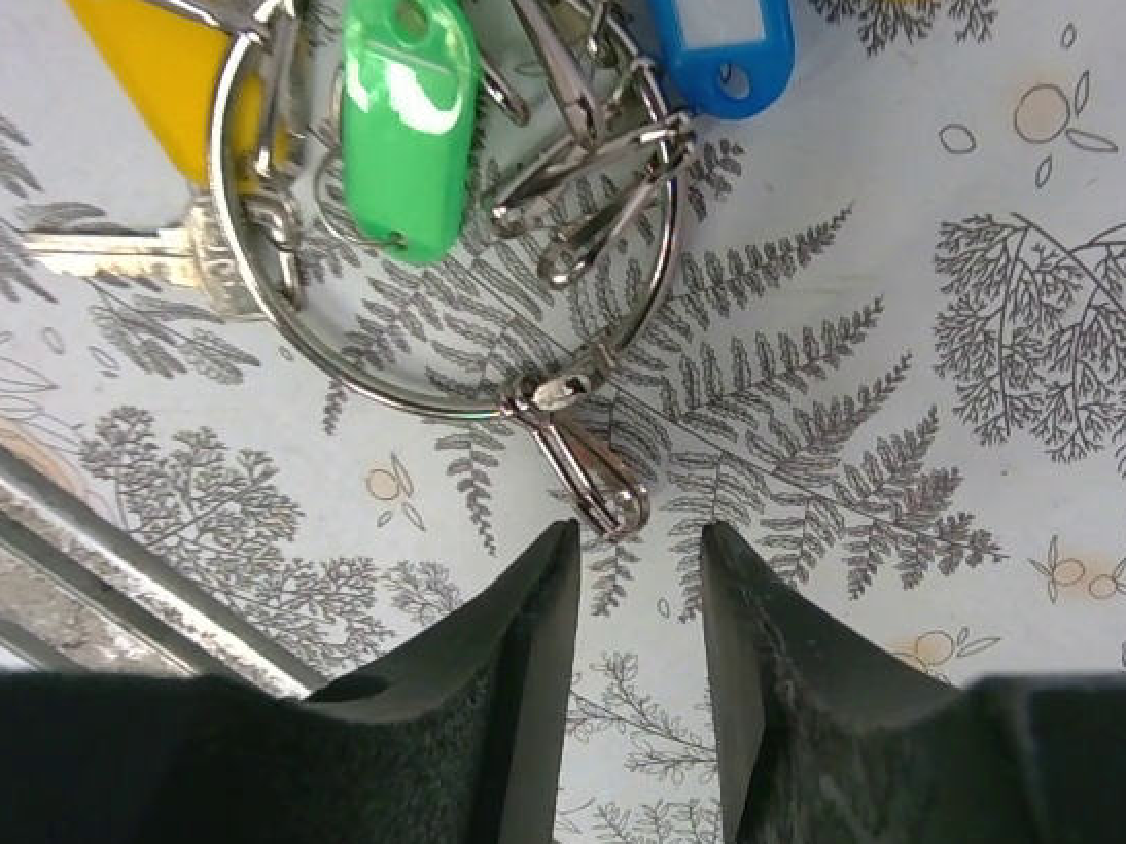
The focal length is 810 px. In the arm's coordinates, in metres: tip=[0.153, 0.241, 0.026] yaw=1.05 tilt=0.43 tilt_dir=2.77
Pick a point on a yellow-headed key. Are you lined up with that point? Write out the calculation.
Yellow-headed key: pixel (165, 56)
Where the gripper would land: (649, 481)
Gap right in the picture ~ -0.081 m
Gap up in the picture ~ 0.081 m
Picture right, in the arm's axes = (cos(yaw), sin(yaw)) = (cos(1.05), sin(1.05)) = (0.498, 0.867)
Picture up, in the arm's axes = (-sin(yaw), cos(yaw)) = (-0.867, 0.498)
Move = gap right * picture right + gap up * picture up = -0.081 * (0.498, 0.867) + 0.081 * (-0.867, 0.498) = (-0.111, -0.030) m
Goal = tip + move = (0.153, 0.241) + (-0.111, -0.030) = (0.042, 0.211) m
Distance to move = sqrt((-0.111)**2 + (-0.030)**2) = 0.115 m
Lined up (within 0.02 m)? 0.115 >= 0.02, so no
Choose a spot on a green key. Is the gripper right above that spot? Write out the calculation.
Green key: pixel (412, 46)
Where the gripper would land: (649, 481)
Gap right in the picture ~ -0.036 m
Gap up in the picture ~ 0.082 m
Picture right, in the arm's axes = (cos(yaw), sin(yaw)) = (cos(1.05), sin(1.05)) = (0.498, 0.867)
Picture up, in the arm's axes = (-sin(yaw), cos(yaw)) = (-0.867, 0.498)
Move = gap right * picture right + gap up * picture up = -0.036 * (0.498, 0.867) + 0.082 * (-0.867, 0.498) = (-0.089, 0.010) m
Goal = tip + move = (0.153, 0.241) + (-0.089, 0.010) = (0.064, 0.251) m
Distance to move = sqrt((-0.089)**2 + 0.010**2) = 0.090 m
Lined up (within 0.02 m)? 0.090 >= 0.02, so no
